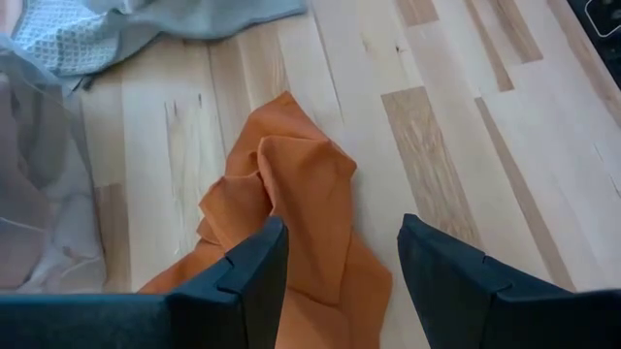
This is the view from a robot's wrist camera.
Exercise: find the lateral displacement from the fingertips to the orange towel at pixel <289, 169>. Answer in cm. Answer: left: 3 cm
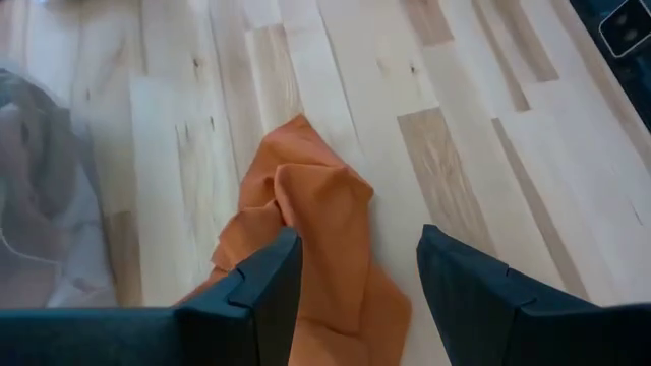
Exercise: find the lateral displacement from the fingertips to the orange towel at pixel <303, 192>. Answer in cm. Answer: left: 3 cm
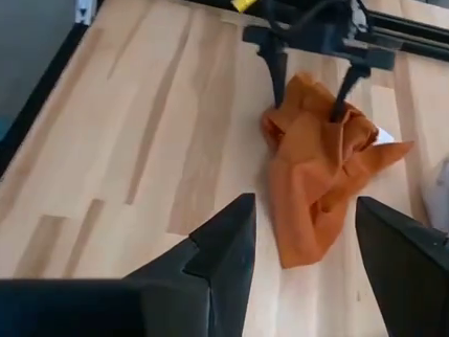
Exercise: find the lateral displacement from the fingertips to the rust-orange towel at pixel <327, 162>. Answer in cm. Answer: right: 5 cm
